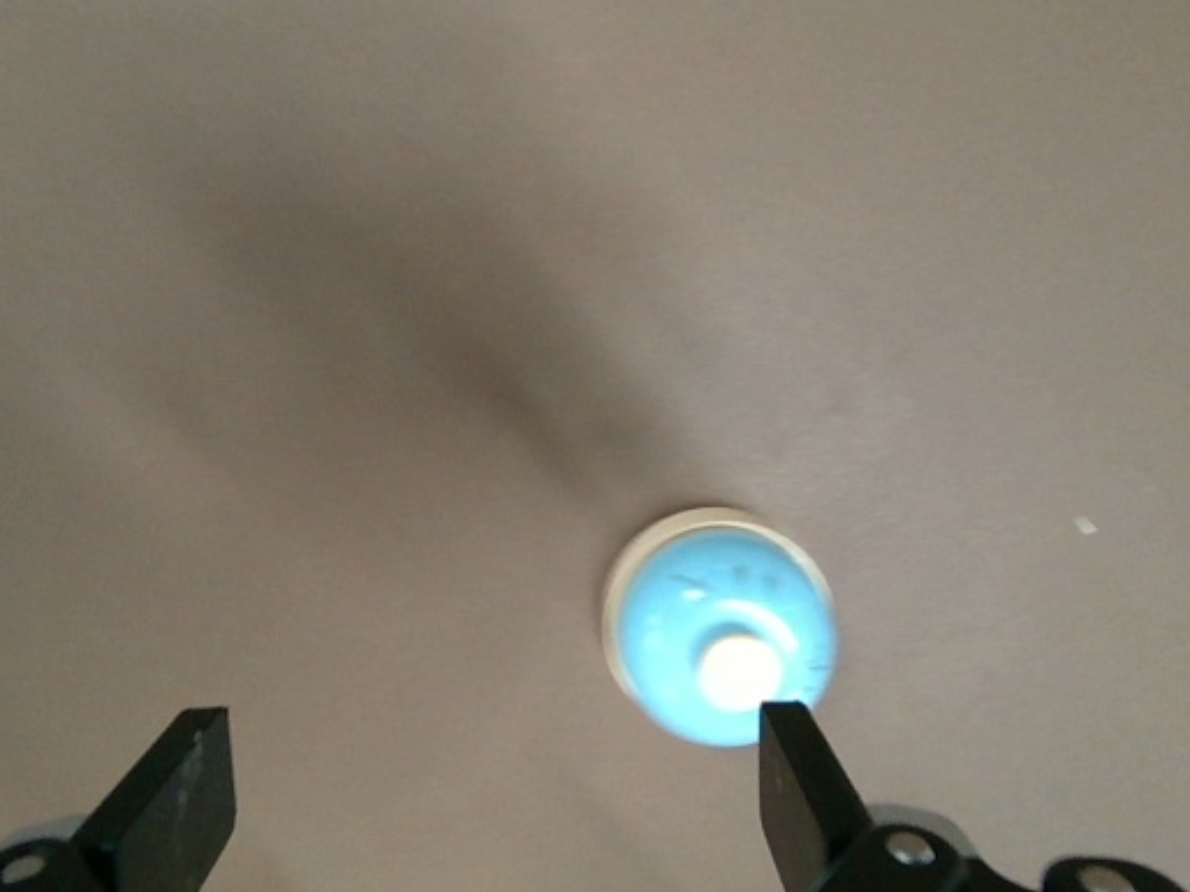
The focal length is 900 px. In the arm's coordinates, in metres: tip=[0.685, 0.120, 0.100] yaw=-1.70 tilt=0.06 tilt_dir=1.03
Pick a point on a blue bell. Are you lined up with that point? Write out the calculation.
Blue bell: at (721, 633)
Going straight down, the gripper lands at: (532, 563)
Error right in the picture ≈ 0.050 m
Error up in the picture ≈ -0.008 m
Picture right, in the arm's axes = (cos(yaw), sin(yaw)) = (cos(-1.70), sin(-1.70)) = (-0.129, -0.992)
Picture up, in the arm's axes = (-sin(yaw), cos(yaw)) = (0.992, -0.129)
Move = error right × picture right + error up × picture up = 0.050 × (-0.129, -0.992) + (-0.008) × (0.992, -0.129) = (-0.014, -0.049) m
Target = tip + move = (0.685, 0.120) + (-0.014, -0.049) = (0.671, 0.071) m
Length of the move = √((-0.014)² + (-0.049)²) = 0.051 m
Lined up (within 0.02 m)? 0.051 ≥ 0.02, so no
